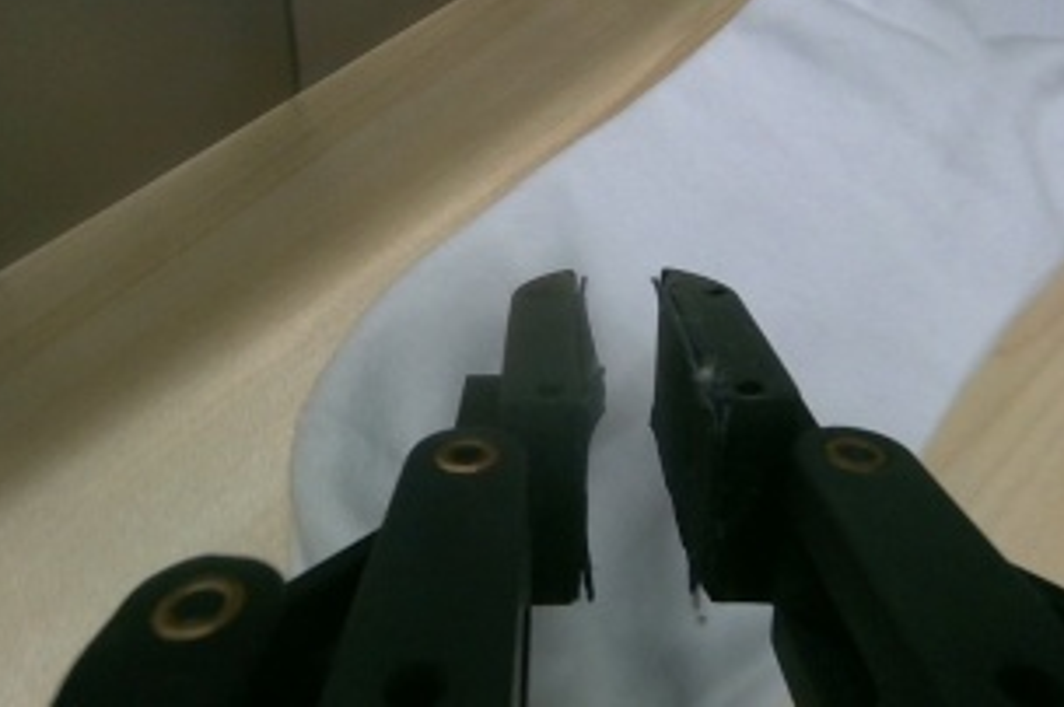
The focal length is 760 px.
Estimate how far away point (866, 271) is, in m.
0.155
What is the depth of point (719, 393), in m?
0.076
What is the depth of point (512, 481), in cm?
6.6
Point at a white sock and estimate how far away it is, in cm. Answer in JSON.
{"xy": [897, 138], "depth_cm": 17.1}
